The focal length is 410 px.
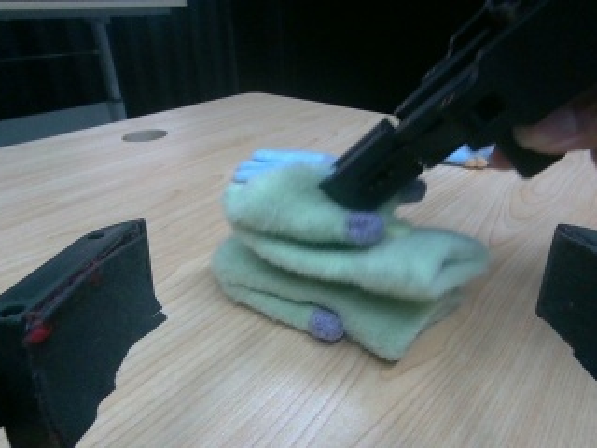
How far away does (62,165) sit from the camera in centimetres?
38.3

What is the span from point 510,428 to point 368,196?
9.8 centimetres

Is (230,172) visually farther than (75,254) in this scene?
Yes

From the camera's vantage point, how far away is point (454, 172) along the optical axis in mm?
346

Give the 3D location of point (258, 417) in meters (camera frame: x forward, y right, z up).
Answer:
(0.147, -0.015, -0.070)

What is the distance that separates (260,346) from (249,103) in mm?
486

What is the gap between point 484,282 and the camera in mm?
212

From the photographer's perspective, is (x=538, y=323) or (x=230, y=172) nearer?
(x=538, y=323)

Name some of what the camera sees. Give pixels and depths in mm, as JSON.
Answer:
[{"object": "green gloves", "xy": [342, 256], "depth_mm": 163}]

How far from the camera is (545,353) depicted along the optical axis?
0.553ft

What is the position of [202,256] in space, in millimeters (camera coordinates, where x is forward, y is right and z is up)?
(240, -57, -19)

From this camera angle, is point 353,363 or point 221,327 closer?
point 353,363

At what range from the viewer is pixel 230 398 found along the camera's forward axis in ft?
0.505

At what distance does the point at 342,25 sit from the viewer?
1.085 m

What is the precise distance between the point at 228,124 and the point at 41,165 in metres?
0.204

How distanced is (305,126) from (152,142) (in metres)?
0.174

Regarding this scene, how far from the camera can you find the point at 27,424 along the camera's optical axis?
0.215ft

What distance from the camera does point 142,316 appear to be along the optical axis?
0.306 feet
